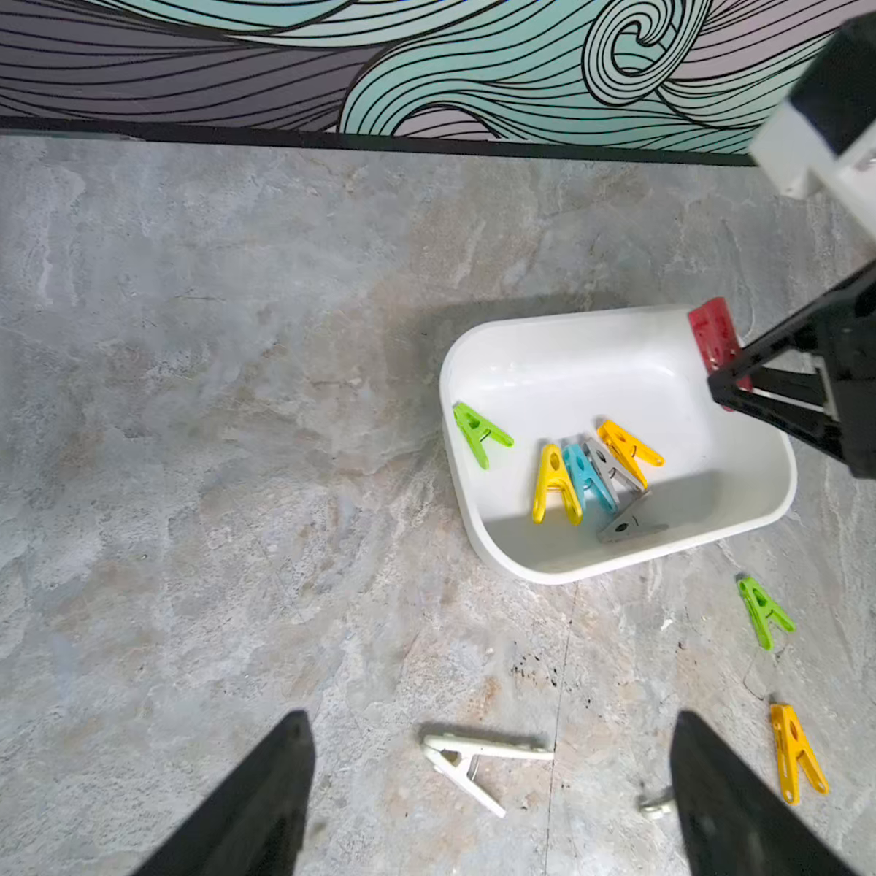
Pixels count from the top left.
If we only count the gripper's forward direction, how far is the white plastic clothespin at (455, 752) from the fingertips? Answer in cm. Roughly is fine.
Approx. 12 cm.
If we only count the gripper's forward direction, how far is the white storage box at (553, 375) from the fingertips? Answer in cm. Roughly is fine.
Approx. 31 cm.
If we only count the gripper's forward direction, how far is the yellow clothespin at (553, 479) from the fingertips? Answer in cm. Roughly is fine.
Approx. 25 cm.
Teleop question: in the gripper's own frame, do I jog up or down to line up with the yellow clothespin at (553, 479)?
Down.
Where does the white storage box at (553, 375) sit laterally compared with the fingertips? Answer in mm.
Right: 49 mm.
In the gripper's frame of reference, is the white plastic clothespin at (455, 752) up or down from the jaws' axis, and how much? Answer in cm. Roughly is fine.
Down: 20 cm.
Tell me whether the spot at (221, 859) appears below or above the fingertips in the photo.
Below.
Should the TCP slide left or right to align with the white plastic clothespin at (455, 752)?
Left.
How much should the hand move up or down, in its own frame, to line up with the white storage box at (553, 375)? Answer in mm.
Down: 42 mm.
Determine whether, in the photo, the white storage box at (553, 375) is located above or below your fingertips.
Above.
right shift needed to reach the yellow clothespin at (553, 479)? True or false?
True.
